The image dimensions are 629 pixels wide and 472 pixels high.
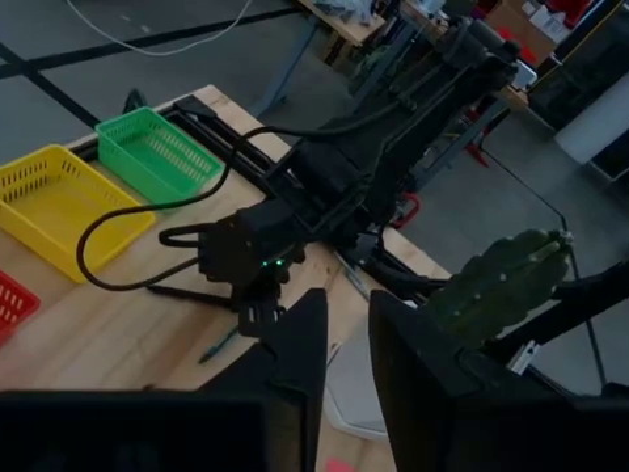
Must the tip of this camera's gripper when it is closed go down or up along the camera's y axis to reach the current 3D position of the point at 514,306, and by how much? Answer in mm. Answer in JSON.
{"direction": "down", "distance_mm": 44}

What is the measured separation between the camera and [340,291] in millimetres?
709

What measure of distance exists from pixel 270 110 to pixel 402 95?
7.523ft

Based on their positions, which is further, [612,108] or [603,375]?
[612,108]

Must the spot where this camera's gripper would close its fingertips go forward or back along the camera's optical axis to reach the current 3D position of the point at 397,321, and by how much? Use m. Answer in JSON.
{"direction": "back", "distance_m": 0.024}

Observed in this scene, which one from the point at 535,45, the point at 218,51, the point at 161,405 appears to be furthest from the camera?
the point at 218,51

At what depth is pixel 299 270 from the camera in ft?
2.246

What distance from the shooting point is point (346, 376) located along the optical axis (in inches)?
20.46

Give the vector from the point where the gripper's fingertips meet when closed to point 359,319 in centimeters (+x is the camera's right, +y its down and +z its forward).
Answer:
(6.4, 11.6, 58.3)

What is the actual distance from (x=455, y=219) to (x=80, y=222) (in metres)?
2.879

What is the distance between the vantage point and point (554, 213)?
434.9 cm

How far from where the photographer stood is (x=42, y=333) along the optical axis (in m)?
0.424

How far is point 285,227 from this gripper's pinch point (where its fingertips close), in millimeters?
291

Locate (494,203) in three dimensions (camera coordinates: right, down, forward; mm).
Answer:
(1558, -276, 3662)

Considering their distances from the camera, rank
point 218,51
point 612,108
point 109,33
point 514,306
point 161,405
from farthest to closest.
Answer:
point 612,108 → point 218,51 → point 109,33 → point 514,306 → point 161,405

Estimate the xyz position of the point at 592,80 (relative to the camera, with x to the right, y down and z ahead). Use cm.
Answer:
(326.4, -181.9, 493.8)

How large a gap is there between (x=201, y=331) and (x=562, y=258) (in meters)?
0.401

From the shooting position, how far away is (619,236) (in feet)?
16.161

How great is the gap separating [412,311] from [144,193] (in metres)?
0.578

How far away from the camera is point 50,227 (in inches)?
19.51

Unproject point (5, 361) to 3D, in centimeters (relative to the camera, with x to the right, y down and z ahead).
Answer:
(-28.9, 11.7, 39.2)

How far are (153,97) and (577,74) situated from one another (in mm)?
4990

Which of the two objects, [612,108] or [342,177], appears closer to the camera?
[342,177]

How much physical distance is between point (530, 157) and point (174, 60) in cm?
435.3

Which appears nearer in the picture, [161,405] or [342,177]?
[161,405]

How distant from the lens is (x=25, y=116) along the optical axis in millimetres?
1615

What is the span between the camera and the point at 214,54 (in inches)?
108.27
